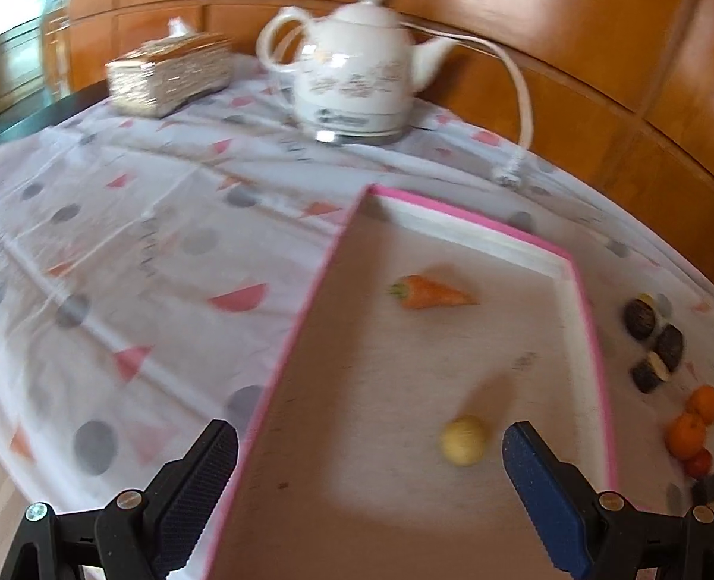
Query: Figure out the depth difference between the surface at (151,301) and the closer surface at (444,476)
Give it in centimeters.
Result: around 4.8 centimetres
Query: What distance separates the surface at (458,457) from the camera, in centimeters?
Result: around 16.4 centimetres
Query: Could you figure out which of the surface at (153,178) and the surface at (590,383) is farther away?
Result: the surface at (153,178)
